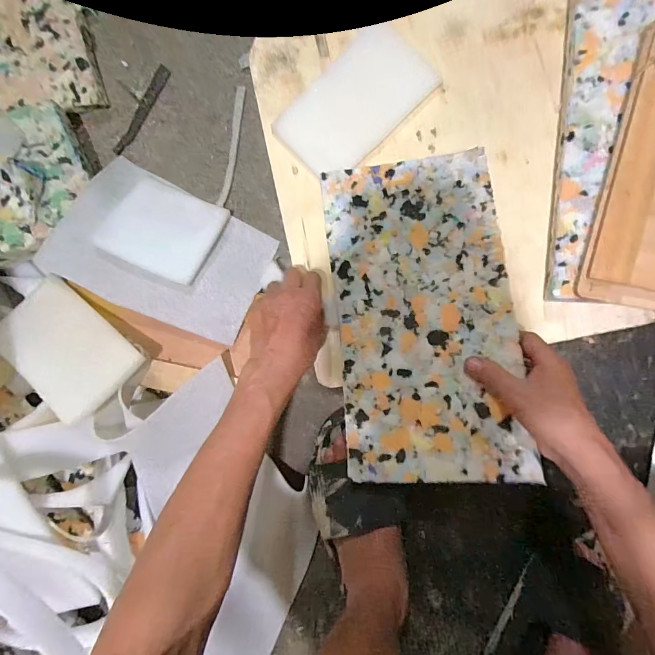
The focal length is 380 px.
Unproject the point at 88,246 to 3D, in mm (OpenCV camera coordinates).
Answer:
(-290, -98, 461)

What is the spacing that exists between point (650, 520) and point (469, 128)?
1.409ft

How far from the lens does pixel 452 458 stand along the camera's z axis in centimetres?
38.6

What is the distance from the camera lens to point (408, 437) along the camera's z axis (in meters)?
0.402

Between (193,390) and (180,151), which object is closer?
(193,390)

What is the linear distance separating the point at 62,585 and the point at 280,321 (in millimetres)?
410

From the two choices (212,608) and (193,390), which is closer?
(212,608)

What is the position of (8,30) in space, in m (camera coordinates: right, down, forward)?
(-0.414, -0.386, 0.493)

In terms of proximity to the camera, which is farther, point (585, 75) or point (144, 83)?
point (144, 83)

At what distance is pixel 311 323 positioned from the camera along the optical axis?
1.277 feet

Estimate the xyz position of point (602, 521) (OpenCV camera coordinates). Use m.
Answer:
(0.220, 0.155, 0.303)

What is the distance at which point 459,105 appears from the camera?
0.460 meters

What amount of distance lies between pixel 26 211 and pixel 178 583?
44.7 centimetres

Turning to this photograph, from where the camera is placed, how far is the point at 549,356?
0.373 m

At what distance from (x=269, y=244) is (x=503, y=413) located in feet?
1.101

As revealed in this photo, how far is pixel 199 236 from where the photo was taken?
1.563 feet

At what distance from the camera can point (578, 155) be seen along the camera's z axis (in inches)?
16.56

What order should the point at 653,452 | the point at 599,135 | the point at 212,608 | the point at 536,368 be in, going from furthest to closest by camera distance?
1. the point at 653,452
2. the point at 599,135
3. the point at 536,368
4. the point at 212,608

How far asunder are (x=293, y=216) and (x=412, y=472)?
33.3 cm

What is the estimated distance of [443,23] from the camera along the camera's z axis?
1.491ft

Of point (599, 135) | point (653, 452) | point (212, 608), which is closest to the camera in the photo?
point (212, 608)

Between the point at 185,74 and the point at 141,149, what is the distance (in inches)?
4.49

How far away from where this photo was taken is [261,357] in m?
0.375
